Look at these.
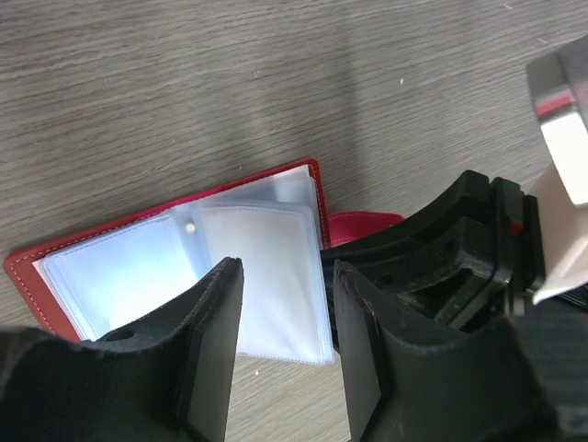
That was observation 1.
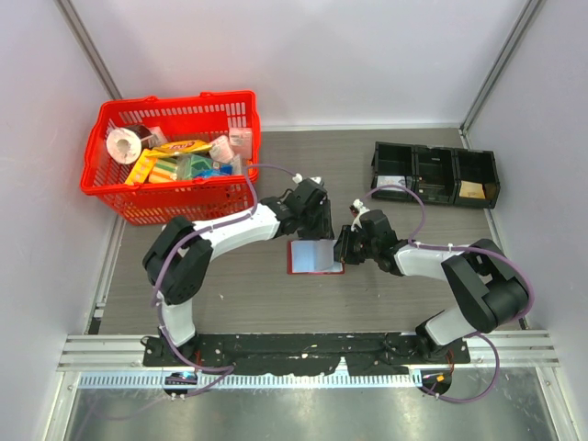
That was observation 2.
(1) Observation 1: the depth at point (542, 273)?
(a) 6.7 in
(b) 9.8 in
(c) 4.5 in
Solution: c
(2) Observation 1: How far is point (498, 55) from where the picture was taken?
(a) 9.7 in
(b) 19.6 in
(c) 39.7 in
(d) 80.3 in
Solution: a
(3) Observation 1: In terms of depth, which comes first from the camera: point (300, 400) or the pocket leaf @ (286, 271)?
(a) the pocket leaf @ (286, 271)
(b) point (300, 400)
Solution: a
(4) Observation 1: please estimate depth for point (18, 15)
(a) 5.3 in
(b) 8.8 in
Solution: a
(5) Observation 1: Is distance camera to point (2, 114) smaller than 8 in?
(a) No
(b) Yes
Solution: b
